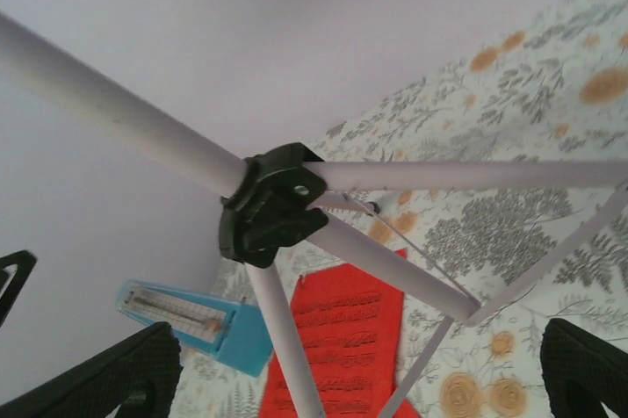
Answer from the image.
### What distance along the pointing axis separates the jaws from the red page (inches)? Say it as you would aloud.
Eleven inches.

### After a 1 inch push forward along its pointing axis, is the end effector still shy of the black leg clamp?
Yes.

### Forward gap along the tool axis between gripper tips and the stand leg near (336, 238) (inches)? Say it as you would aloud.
Four inches.

